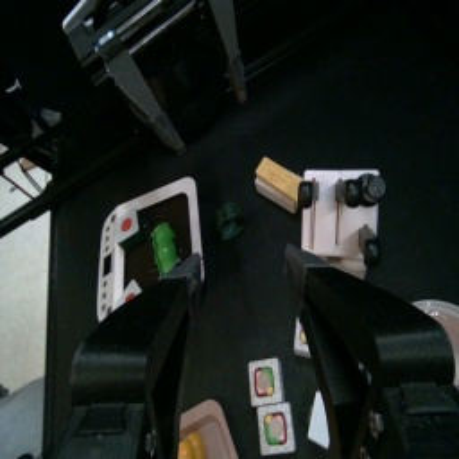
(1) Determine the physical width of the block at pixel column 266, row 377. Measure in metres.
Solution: Roughly 0.036m.
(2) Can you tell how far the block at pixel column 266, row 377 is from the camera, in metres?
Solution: Roughly 0.331m.
